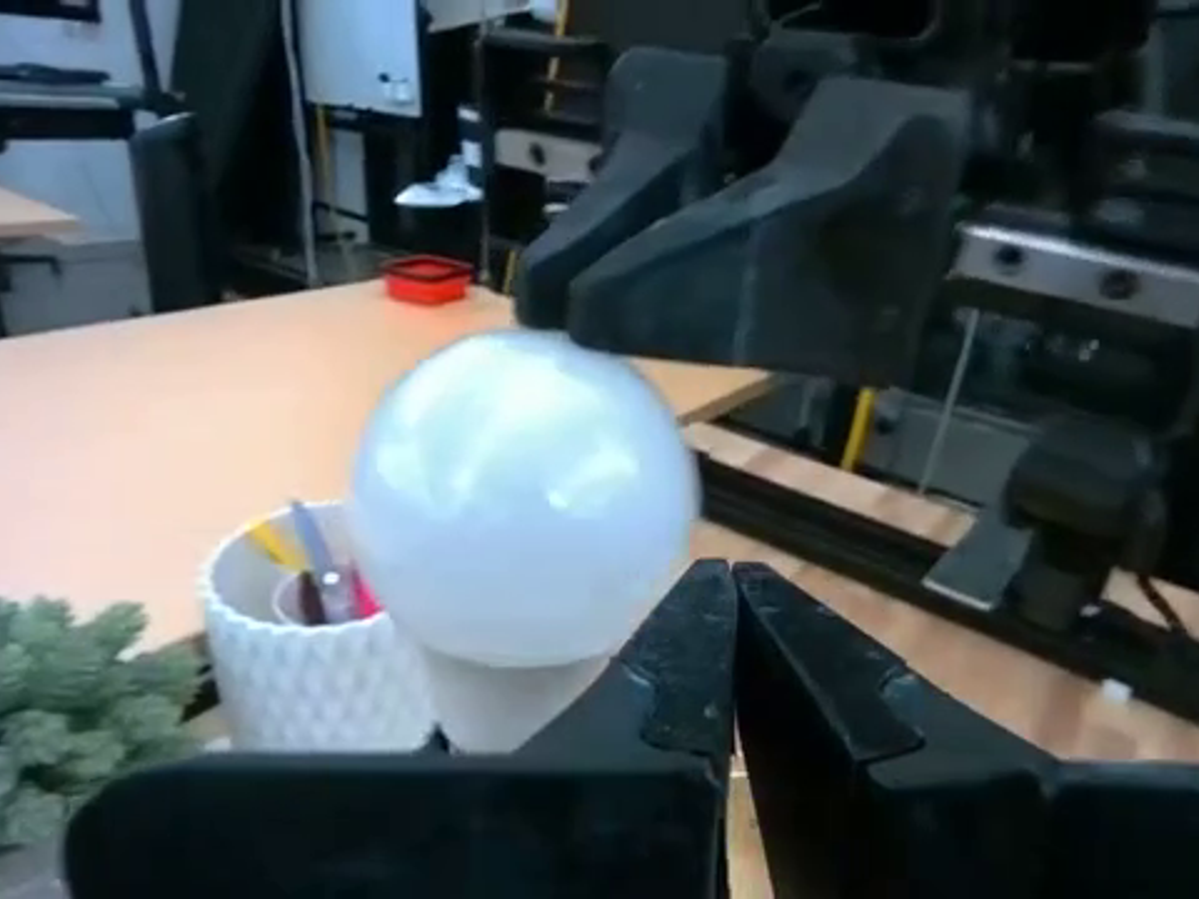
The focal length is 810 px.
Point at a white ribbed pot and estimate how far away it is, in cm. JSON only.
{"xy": [305, 633], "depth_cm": 34.9}
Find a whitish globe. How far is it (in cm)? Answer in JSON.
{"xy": [523, 498], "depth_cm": 11.9}
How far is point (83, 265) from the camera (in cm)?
314.1
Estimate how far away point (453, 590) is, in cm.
12.2
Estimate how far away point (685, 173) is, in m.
0.16
